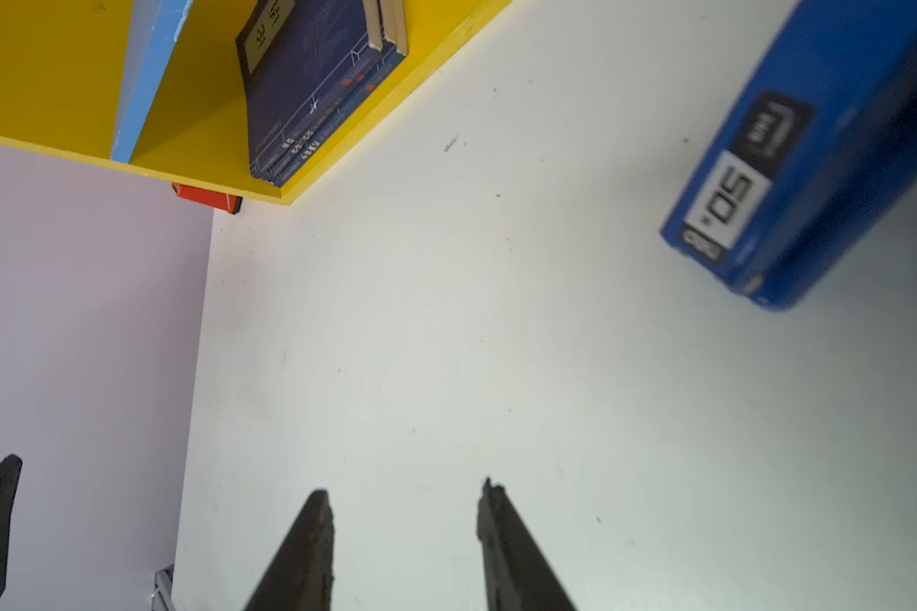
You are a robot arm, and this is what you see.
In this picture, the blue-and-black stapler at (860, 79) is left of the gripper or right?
right
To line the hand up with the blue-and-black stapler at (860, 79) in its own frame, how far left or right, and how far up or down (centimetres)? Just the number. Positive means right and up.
(9.3, 7.4)
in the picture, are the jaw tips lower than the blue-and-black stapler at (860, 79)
yes
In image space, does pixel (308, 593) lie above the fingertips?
no
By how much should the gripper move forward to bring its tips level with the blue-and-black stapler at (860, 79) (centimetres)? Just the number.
3.8
